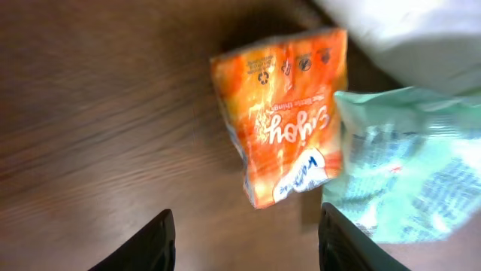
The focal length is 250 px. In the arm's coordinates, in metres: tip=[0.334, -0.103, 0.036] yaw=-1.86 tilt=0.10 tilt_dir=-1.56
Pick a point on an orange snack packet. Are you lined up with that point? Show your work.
Orange snack packet: pixel (278, 78)
Going straight down, the gripper lands at: (232, 160)
Error right in the picture ~ 0.016 m
Error up in the picture ~ 0.052 m
Picture right, in the arm's axes = (cos(yaw), sin(yaw)) = (cos(-1.86), sin(-1.86)) = (-0.285, -0.958)
Picture up, in the arm's axes = (-sin(yaw), cos(yaw)) = (0.958, -0.285)
Move = error right * picture right + error up * picture up = 0.016 * (-0.285, -0.958) + 0.052 * (0.958, -0.285) = (0.045, -0.030) m
New position = tip + move = (0.334, -0.103) + (0.045, -0.030) = (0.379, -0.133) m
Length of the move = sqrt(0.045**2 + (-0.030)**2) = 0.054 m
Lined up (within 0.02 m)? 0.054 >= 0.02, so no
